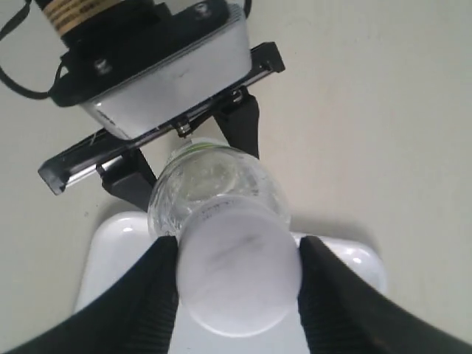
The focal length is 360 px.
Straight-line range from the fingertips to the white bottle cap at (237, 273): 23 millimetres.
